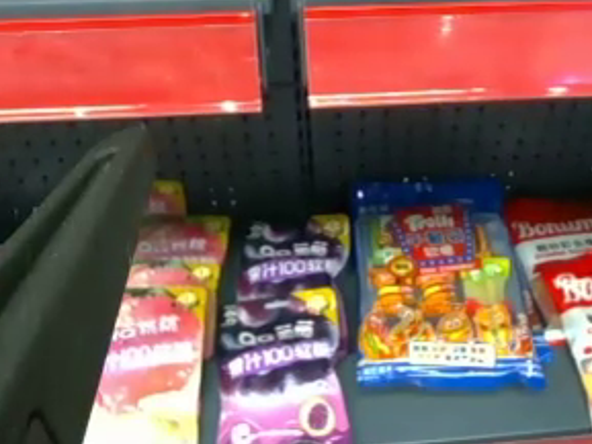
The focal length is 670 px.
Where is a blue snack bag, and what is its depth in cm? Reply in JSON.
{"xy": [443, 322], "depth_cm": 59.9}
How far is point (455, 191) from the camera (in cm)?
71.8
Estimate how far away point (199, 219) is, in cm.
70.9
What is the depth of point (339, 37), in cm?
26.1
